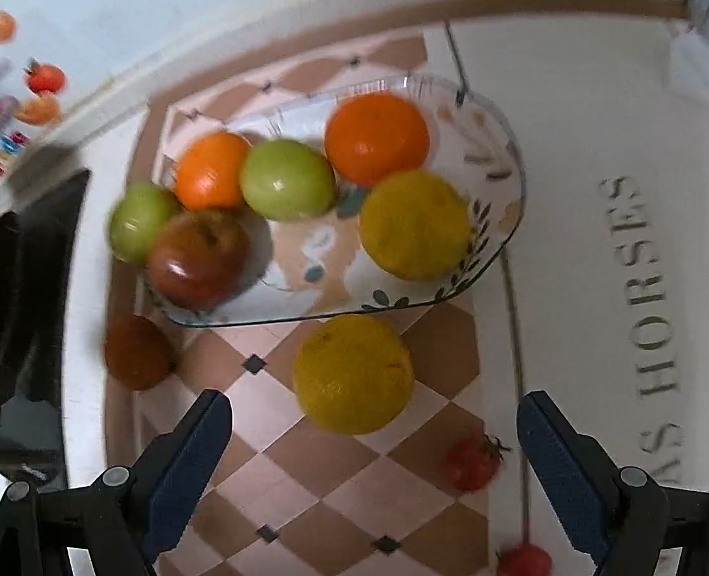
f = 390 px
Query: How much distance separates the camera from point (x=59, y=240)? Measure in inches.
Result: About 14.5 inches
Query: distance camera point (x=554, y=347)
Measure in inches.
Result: About 7.9 inches
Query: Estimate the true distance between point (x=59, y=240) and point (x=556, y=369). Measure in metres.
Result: About 0.509 metres
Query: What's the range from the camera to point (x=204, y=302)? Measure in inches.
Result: About 8.8 inches
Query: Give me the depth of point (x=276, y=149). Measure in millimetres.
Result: About 219 millimetres
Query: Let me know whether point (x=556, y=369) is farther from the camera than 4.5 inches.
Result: Yes
